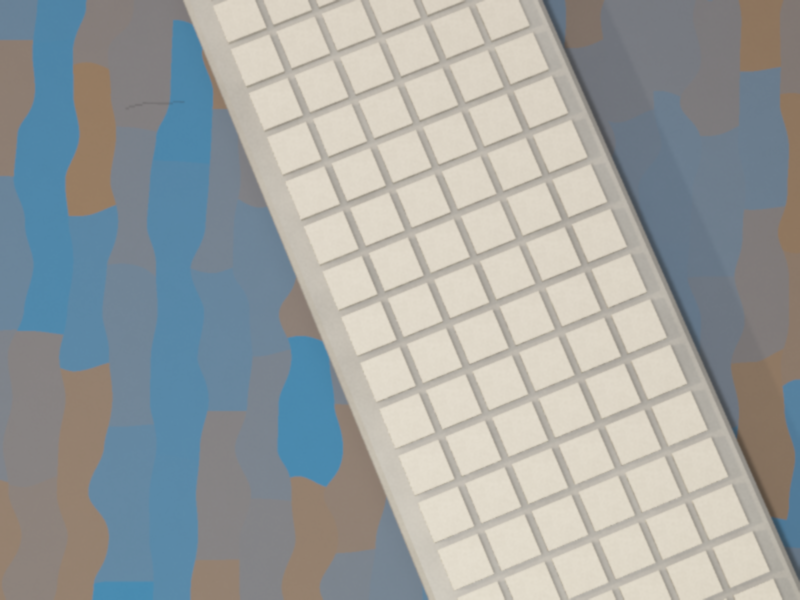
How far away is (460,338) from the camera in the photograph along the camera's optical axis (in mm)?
811

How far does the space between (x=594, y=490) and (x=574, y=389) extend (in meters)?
0.04

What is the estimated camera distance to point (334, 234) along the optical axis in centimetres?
81.9

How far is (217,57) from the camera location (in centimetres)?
83.4

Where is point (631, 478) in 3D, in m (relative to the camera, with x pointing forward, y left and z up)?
(0.802, -0.086, -0.067)

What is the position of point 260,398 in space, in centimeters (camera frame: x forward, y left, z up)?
(82.4, 5.4, -3.8)

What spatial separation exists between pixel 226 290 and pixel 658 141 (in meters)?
0.18

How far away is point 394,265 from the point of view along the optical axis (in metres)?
0.82

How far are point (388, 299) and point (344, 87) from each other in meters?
0.09

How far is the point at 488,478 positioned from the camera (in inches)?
31.56

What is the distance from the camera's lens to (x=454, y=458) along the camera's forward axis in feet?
2.64

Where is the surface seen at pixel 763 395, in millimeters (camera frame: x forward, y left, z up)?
(825, -140, -37)

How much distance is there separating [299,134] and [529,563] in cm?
18.6

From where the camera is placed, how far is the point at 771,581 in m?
0.80

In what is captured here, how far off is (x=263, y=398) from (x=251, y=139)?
0.328 ft

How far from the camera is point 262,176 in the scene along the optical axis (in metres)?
0.83

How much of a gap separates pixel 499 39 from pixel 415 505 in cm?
18.4

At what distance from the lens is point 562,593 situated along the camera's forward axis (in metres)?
0.80
